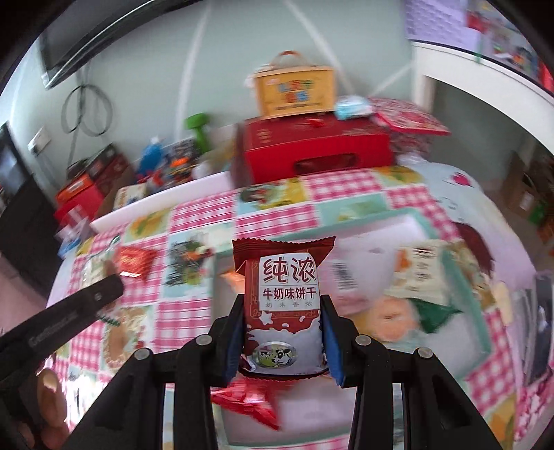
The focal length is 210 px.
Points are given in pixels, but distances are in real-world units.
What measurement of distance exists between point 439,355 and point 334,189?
286 mm

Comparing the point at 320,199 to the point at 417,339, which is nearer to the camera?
the point at 417,339

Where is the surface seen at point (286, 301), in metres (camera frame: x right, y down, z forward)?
(0.003, 0.028, 0.101)

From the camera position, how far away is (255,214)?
330 mm

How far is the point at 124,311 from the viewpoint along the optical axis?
10.34 inches

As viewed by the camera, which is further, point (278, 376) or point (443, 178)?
point (443, 178)

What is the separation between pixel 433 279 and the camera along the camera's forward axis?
174 mm

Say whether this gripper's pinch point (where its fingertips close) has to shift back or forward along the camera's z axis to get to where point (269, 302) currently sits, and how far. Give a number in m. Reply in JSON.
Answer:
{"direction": "back", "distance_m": 0.028}

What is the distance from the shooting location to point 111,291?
0.122m

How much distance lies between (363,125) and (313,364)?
1.717 ft

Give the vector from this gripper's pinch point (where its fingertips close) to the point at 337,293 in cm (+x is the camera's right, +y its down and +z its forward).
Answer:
(5.6, 1.3, 7.5)

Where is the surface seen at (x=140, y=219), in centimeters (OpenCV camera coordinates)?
(-29.2, -5.0, 37.2)

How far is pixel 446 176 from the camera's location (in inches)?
12.97

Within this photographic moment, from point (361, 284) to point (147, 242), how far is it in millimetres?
355

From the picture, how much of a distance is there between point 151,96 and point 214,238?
0.544 meters

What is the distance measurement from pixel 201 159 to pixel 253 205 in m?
0.242

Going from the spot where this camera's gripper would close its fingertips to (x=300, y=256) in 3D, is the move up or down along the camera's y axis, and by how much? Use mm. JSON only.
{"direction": "up", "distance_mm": 30}

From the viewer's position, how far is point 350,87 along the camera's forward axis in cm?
50.8

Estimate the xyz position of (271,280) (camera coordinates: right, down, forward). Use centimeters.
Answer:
(-0.5, 1.9, 10.7)

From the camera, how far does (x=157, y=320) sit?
24.9cm

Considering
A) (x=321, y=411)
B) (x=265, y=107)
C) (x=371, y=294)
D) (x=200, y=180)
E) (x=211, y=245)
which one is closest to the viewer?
(x=321, y=411)

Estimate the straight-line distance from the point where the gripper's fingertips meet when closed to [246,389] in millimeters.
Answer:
92

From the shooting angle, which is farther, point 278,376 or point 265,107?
point 265,107

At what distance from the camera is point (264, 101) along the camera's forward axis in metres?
0.454

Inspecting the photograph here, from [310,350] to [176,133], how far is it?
714 mm

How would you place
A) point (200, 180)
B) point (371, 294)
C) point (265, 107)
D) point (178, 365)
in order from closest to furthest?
point (178, 365), point (371, 294), point (200, 180), point (265, 107)

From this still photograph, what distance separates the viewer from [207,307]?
0.256 meters
